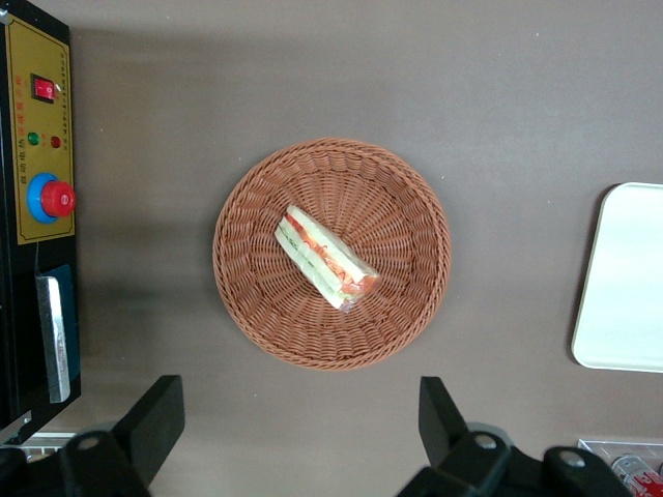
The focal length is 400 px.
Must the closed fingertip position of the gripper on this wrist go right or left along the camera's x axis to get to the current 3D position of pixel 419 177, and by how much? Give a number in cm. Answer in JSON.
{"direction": "right", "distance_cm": 11.2}

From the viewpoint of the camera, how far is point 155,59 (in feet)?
1.641

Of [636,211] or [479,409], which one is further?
[479,409]

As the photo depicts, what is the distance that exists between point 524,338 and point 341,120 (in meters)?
0.401

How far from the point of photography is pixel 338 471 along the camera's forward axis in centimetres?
62.3

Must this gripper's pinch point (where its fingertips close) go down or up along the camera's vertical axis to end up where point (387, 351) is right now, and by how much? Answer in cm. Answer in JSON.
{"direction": "down", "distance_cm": 7.4}

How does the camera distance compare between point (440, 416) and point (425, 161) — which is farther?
point (425, 161)

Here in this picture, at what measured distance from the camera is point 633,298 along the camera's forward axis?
56.4 cm

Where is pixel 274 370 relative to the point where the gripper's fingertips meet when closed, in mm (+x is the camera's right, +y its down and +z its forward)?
(-76, 118, 423)

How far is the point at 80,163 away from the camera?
52.5 centimetres

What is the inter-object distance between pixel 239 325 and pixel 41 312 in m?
0.218

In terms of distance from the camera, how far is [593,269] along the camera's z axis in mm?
552

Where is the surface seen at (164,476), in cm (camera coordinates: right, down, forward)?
(-26.6, 34.9, 62.4)

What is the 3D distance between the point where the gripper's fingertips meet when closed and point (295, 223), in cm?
34.2

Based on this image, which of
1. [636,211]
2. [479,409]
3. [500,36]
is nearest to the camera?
[500,36]

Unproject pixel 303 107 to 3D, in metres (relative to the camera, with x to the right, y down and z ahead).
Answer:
(-0.040, -0.187, 0.512)

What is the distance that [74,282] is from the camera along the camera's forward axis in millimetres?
545

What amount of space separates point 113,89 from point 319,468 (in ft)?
2.007

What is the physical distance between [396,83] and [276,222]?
234 millimetres

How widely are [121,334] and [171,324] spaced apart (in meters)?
0.075

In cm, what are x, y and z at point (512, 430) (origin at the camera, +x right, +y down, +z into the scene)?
(27.1, 26.9, 60.9)

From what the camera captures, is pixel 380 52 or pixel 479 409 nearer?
pixel 380 52

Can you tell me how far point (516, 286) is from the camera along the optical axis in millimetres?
562

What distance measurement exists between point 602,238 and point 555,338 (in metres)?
0.153

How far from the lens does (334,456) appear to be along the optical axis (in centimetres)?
61.7

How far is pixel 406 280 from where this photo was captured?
1.779 ft

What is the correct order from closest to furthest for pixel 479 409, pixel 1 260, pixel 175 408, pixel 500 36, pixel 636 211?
pixel 175 408
pixel 1 260
pixel 500 36
pixel 636 211
pixel 479 409
